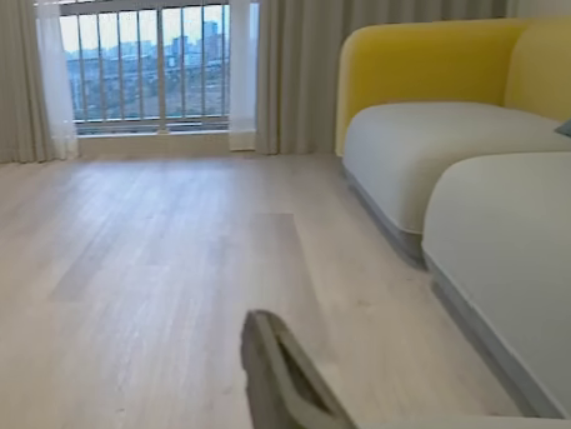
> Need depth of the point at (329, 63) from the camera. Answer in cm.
373.0 cm
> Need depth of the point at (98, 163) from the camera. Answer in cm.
354.2 cm
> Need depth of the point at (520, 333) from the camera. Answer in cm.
115.0 cm
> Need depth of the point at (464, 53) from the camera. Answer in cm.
280.3 cm
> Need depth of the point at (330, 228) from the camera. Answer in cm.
225.3 cm
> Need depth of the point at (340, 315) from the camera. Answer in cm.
155.5 cm
